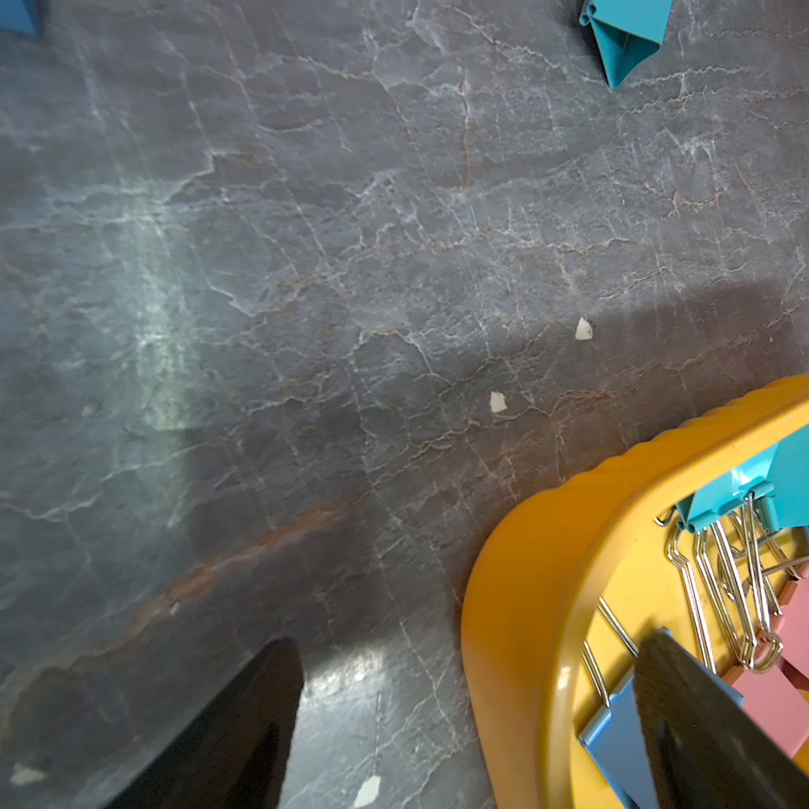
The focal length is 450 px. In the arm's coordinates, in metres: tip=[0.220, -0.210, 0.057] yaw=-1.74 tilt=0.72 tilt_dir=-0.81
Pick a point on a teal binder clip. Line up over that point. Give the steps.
Teal binder clip: at (623, 43)
Where the gripper would land: (394, 591)
Error right in the picture ≈ 0.088 m
Error up in the picture ≈ 0.191 m
Picture right, in the arm's axes = (cos(yaw), sin(yaw)) = (cos(-1.74), sin(-1.74)) = (-0.168, -0.986)
Picture up, in the arm's axes = (-sin(yaw), cos(yaw)) = (0.986, -0.168)
Move = error right · picture right + error up · picture up = 0.088 · (-0.168, -0.986) + 0.191 · (0.986, -0.168) = (0.174, -0.119) m
Target = tip + move = (0.220, -0.210) + (0.174, -0.119) = (0.394, -0.329) m
Length of the move = √(0.174² + (-0.119)²) = 0.211 m
Lined up to begin with (within 0.02 m)? 0.211 ≥ 0.02, so no
